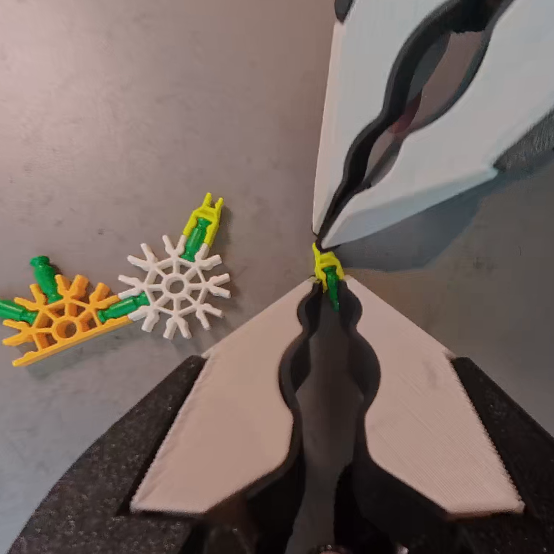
Operator: distance from camera to the spot at pixel <6, 155> in millimeters?
Robot: Approx. 168 millimetres.
Operator: how far is it the spot at pixel <95, 457> to the spot at pixel <329, 278>
Answer in millimeters.
Robot: Approx. 101 millimetres.
Operator: How far would I have to move to get from the spot at pixel <252, 158> to the spot at pixel <168, 349> in a straight line in millimeters?
Robot: Approx. 83 millimetres.
Operator: What's the length of the vector from the spot at pixel <6, 155> to the spot at pixel <402, 174> in millimeters?
Robot: Approx. 144 millimetres.
Operator: The spot at pixel <252, 158> vs the spot at pixel <95, 457>, which is nearer the lens?
Robot: The spot at pixel <95, 457>.
Operator: Is the spot at pixel <329, 278> located more distant from the camera compared to the spot at pixel <402, 174>? Answer yes or no.
Robot: Yes.
Operator: Identify the one closer to the camera: the spot at pixel <178, 420> or the spot at pixel <168, 349>.
Robot: The spot at pixel <178, 420>.
